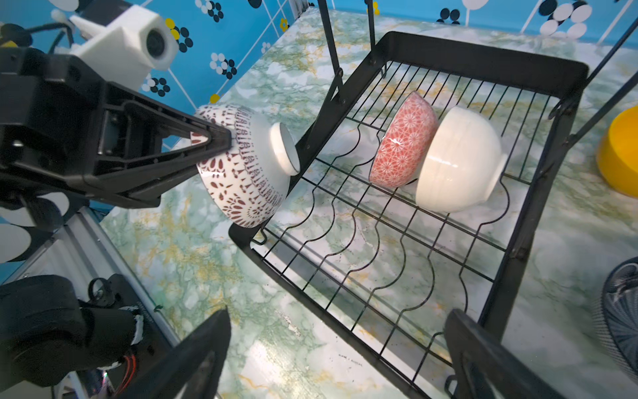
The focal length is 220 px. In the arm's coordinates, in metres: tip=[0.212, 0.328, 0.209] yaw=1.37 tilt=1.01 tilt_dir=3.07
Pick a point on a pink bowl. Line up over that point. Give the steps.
Pink bowl: at (410, 132)
Spot straight below the gripper: (364, 331)
Error right in the image ≈ 0.067 m
Error up in the image ≈ 0.171 m
Image right, in the arm's axes = (cos(yaw), sin(yaw)) = (cos(1.37), sin(1.37)) = (0.199, 0.980)
Image up, in the arm's axes = (-sin(yaw), cos(yaw)) = (-0.980, 0.199)
Move = error right × image right + error up × image up = 0.067 × (0.199, 0.980) + 0.171 × (-0.980, 0.199) = (-0.154, 0.100) m
Goal = tip + move = (0.212, 0.328) + (-0.154, 0.100) = (0.058, 0.428) m
Distance to move = √((-0.154)² + 0.100²) = 0.184 m
Lined up already (within 0.02 m)? 0.184 ≥ 0.02, so no
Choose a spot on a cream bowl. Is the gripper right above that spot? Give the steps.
Cream bowl: at (466, 157)
Spot straight below the gripper: (364, 331)
Error right in the image ≈ 0.112 m
Error up in the image ≈ 0.135 m
Image right, in the arm's axes = (cos(yaw), sin(yaw)) = (cos(1.37), sin(1.37)) = (0.199, 0.980)
Image up, in the arm's axes = (-sin(yaw), cos(yaw)) = (-0.980, 0.199)
Move = error right × image right + error up × image up = 0.112 × (0.199, 0.980) + 0.135 × (-0.980, 0.199) = (-0.110, 0.137) m
Goal = tip + move = (0.212, 0.328) + (-0.110, 0.137) = (0.102, 0.465) m
Distance to move = √((-0.110)² + 0.137²) = 0.176 m
Lined up (within 0.02 m)? 0.176 ≥ 0.02, so no
